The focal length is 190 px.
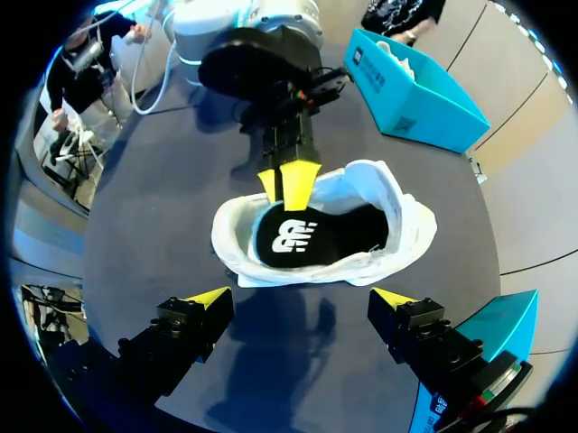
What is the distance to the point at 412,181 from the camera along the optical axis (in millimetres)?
311

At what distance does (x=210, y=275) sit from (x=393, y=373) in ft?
1.025

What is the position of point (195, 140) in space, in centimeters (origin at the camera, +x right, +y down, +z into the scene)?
(-19.4, -14.9, 28.6)

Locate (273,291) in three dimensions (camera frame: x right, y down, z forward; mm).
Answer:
(-36, 88, 227)

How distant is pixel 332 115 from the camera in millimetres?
338

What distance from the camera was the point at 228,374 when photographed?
0.592 ft

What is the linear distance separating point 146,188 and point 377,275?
388 millimetres

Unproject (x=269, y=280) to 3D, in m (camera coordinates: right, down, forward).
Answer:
(-0.028, 0.050, 0.156)

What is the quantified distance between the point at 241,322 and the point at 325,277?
13.8cm

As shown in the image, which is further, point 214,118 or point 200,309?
point 214,118

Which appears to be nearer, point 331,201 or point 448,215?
point 331,201

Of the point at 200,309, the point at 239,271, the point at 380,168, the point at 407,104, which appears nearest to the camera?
the point at 200,309

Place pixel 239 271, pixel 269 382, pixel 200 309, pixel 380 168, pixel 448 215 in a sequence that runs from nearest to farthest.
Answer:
1. pixel 200 309
2. pixel 380 168
3. pixel 239 271
4. pixel 269 382
5. pixel 448 215

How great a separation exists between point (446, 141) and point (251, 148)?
1.463 feet

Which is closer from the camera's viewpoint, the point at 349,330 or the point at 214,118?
the point at 349,330

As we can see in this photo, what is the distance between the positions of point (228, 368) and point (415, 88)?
51.0 centimetres

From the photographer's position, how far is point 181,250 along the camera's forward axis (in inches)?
8.92

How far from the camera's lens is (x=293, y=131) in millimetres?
138

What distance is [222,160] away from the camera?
278 mm

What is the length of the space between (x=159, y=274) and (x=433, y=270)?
1.416ft

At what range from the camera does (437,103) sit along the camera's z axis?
23.4cm

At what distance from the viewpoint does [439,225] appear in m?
0.289

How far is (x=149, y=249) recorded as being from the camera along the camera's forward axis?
219 millimetres
